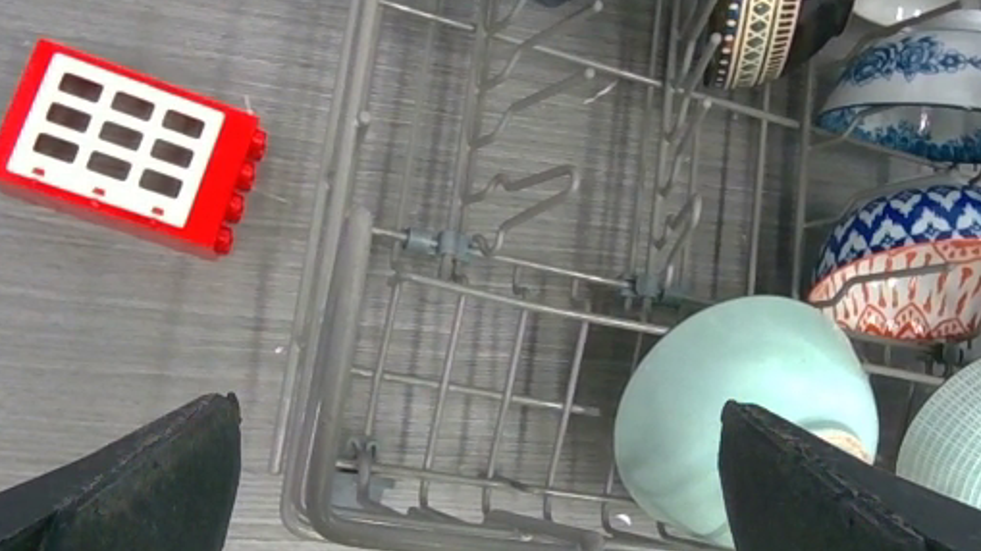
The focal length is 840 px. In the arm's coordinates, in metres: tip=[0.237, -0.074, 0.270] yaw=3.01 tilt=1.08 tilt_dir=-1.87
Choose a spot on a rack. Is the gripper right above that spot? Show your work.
Rack: at (602, 195)
Spot straight below the gripper: (322, 451)
Offset right in the image ≈ 0.142 m
Offset up in the image ≈ 0.136 m
Image right, in the arm's axes = (cos(yaw), sin(yaw)) = (cos(3.01), sin(3.01)) = (-0.991, 0.131)
Image up, in the arm's axes = (-sin(yaw), cos(yaw)) = (-0.131, -0.991)
Move = offset right * image right + offset up * image up = 0.142 * (-0.991, 0.131) + 0.136 * (-0.131, -0.991) = (-0.159, -0.116) m
New position = tip + move = (0.237, -0.074) + (-0.159, -0.116) = (0.078, -0.190) m
Length of the move = sqrt((-0.159)^2 + (-0.116)^2) = 0.197 m
Lined up (within 0.02 m)? 0.197 >= 0.02, so no
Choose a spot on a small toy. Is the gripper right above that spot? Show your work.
Small toy: at (120, 149)
Spot straight below the gripper: (322, 451)
Offset right in the image ≈ -0.093 m
Offset up in the image ≈ 0.125 m
Image right, in the arm's axes = (cos(yaw), sin(yaw)) = (cos(3.01), sin(3.01)) = (-0.991, 0.131)
Image up, in the arm's axes = (-sin(yaw), cos(yaw)) = (-0.131, -0.991)
Move = offset right * image right + offset up * image up = -0.093 * (-0.991, 0.131) + 0.125 * (-0.131, -0.991) = (0.076, -0.136) m
New position = tip + move = (0.237, -0.074) + (0.076, -0.136) = (0.313, -0.210) m
Length of the move = sqrt(0.076^2 + (-0.136)^2) = 0.156 m
Lined up (within 0.02 m)? 0.156 >= 0.02, so no
